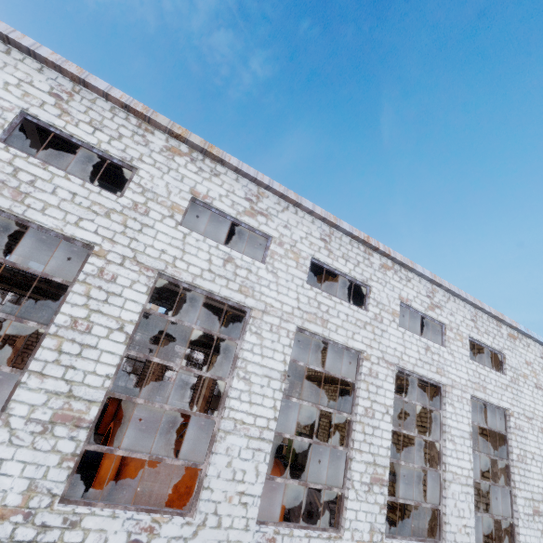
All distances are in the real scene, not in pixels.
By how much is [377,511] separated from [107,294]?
10.1 meters

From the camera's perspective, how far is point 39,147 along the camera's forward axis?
402 inches

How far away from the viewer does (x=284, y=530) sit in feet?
25.9

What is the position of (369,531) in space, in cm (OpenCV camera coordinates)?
(288, 764, 910)

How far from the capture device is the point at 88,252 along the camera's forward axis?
7.24m

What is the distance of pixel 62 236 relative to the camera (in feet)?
23.1

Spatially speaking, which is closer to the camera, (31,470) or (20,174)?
(31,470)

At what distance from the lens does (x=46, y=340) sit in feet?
20.8

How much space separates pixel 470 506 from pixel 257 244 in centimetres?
1268

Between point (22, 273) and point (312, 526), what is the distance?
2374 cm

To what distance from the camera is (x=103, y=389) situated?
6649 millimetres

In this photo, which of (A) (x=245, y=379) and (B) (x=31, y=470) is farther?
(A) (x=245, y=379)

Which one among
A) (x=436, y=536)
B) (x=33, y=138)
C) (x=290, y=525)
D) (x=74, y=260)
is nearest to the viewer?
(x=290, y=525)

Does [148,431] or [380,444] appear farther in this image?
[148,431]

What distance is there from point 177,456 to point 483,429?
1477 cm

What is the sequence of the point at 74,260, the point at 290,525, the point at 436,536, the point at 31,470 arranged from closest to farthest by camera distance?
1. the point at 31,470
2. the point at 290,525
3. the point at 436,536
4. the point at 74,260

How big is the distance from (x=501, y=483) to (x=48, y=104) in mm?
21815

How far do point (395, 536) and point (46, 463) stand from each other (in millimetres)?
10163

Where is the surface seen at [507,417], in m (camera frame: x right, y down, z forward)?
(10.68, 6.62, 14.02)

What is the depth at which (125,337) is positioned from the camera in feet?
23.2

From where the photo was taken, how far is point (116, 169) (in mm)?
10858

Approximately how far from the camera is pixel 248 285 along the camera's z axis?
9.01m

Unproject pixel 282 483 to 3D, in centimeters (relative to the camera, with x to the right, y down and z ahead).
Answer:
(37, 773, 1112)
